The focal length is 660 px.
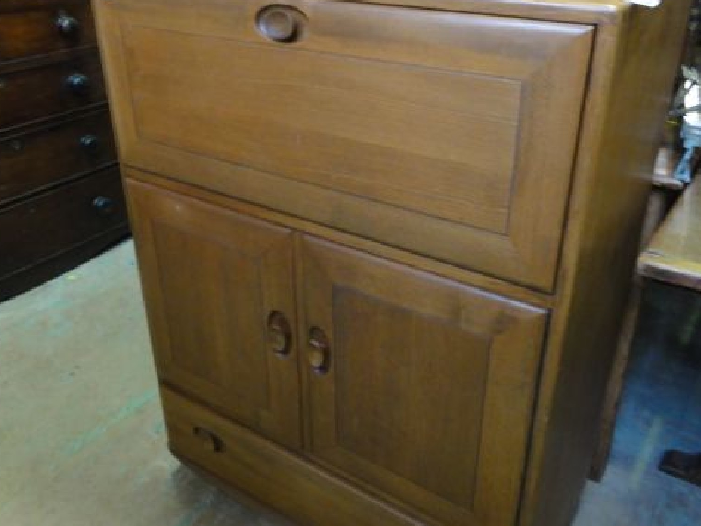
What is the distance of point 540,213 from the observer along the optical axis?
71 centimetres

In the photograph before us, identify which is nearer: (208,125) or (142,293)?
(208,125)

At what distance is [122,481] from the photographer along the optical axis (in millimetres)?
1457

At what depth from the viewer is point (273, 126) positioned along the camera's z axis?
881mm

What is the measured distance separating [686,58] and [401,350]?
943 millimetres

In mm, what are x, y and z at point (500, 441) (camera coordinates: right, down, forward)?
(199, 235, 883)

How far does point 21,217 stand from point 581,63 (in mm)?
1874

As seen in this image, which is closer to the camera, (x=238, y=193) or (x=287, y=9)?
(x=287, y=9)

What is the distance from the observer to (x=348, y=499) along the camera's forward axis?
3.68ft

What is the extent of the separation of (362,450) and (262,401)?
201 mm

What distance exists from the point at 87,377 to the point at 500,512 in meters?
1.23

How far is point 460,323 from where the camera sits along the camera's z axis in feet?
2.74

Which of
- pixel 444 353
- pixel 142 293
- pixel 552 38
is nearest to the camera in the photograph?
pixel 552 38

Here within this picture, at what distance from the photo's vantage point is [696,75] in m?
1.38

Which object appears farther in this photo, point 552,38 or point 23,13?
point 23,13

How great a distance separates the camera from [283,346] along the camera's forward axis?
1.05 m

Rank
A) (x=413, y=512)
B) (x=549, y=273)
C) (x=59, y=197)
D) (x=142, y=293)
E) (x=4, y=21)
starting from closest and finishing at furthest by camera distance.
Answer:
(x=549, y=273)
(x=413, y=512)
(x=142, y=293)
(x=4, y=21)
(x=59, y=197)

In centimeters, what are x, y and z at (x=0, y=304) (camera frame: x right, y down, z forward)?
(-108, 13, 206)

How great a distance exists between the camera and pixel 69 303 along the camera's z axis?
207cm

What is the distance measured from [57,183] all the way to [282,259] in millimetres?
1430

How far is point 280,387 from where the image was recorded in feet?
3.62

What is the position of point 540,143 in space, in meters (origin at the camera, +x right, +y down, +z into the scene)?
(0.20, -0.12, 0.68)

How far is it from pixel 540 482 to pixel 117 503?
0.92m
